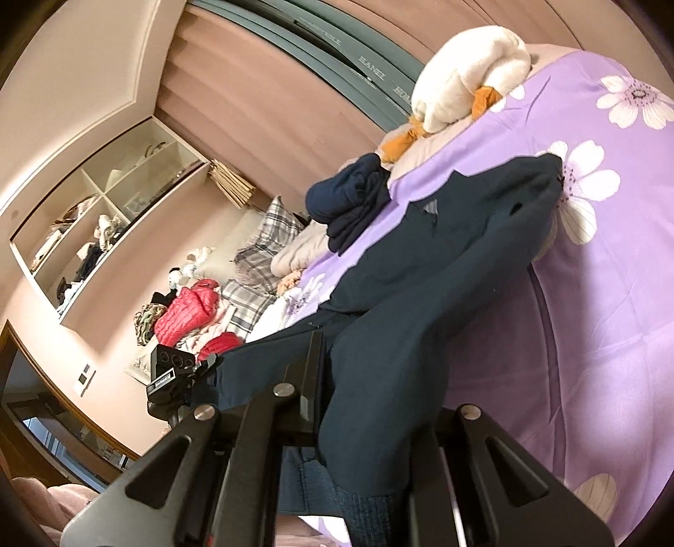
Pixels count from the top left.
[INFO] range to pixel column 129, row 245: 50.6 inches
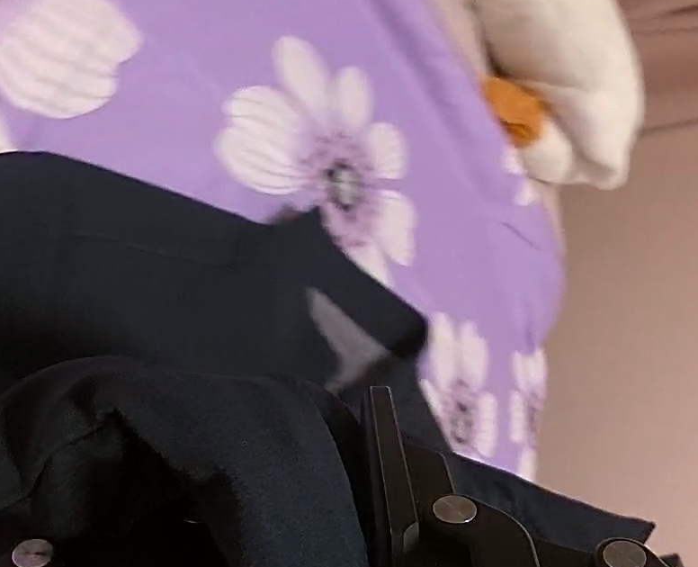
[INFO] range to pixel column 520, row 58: 26.8 inches
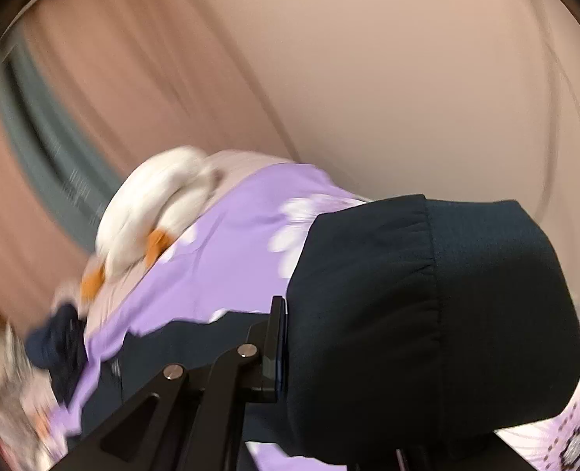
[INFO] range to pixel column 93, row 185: 35.4 inches
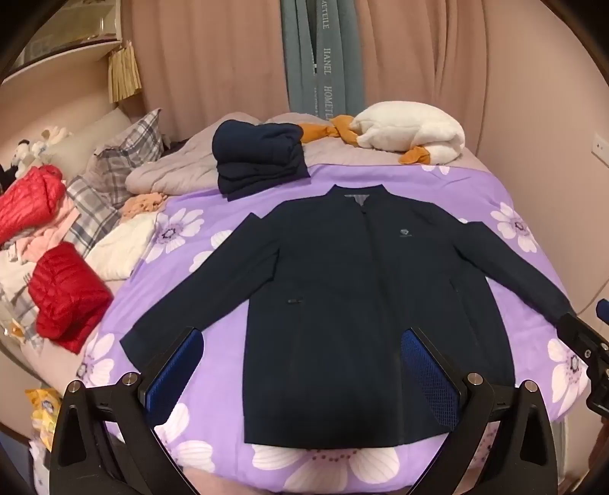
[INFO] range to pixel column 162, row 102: 42.3 inches
